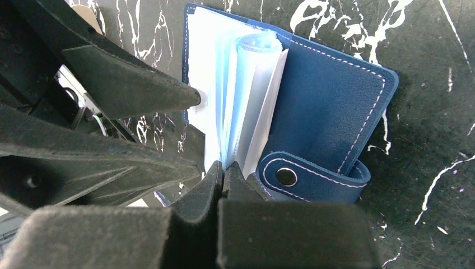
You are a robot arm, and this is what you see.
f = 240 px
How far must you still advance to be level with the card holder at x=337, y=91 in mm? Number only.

11

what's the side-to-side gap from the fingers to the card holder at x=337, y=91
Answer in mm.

right: 57

